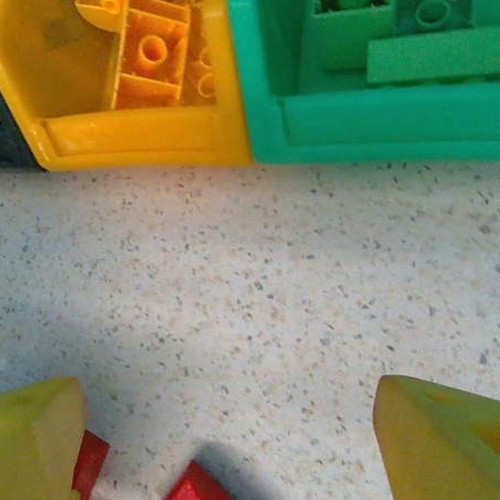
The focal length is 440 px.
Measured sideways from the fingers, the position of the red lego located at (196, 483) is 13 mm left.
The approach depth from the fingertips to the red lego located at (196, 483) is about 53 mm.
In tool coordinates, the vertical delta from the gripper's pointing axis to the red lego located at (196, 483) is 107 mm down.
